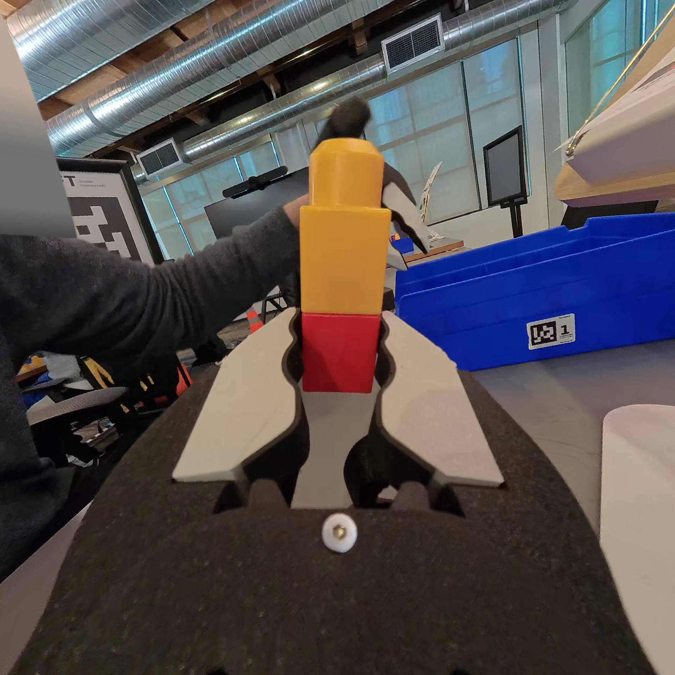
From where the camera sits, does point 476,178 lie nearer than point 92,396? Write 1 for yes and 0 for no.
0
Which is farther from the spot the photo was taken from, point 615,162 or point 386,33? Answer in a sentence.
Point 386,33, it's more distant.
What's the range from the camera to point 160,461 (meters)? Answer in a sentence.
Point 160,461 sits about 0.06 meters away.
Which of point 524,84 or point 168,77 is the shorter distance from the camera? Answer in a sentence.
I'd say point 168,77.
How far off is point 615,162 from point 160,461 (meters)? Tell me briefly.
approx 0.19 meters
